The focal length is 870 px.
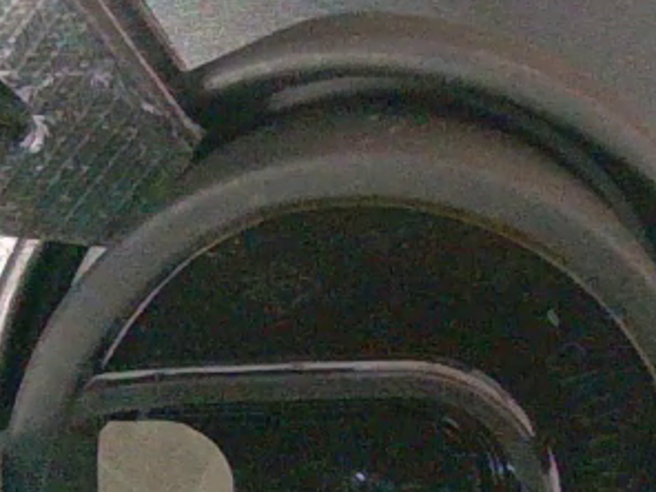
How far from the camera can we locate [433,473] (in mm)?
88

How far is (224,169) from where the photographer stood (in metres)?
0.08

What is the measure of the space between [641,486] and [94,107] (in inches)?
2.43

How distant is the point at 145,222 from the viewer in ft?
0.26

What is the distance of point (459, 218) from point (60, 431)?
0.04 m

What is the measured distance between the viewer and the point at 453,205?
76 mm

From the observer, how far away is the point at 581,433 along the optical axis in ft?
0.28

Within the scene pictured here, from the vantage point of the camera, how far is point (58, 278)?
0.10 m

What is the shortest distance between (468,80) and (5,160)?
44 mm

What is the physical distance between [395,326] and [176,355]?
21mm

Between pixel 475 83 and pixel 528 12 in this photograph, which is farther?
pixel 528 12

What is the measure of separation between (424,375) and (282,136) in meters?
0.03

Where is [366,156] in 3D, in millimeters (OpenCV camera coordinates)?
(3, -8, 75)

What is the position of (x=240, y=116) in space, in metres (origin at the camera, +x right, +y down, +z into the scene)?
(-0.009, -0.013, 0.088)

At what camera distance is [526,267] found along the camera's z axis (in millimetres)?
78

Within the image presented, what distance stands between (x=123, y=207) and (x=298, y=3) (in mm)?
106

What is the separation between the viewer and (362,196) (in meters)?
0.08

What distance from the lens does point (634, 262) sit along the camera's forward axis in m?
0.08

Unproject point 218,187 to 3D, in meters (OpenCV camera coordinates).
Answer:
(-0.010, -0.005, 0.076)

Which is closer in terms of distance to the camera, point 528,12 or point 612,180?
point 612,180

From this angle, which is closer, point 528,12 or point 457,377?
point 457,377
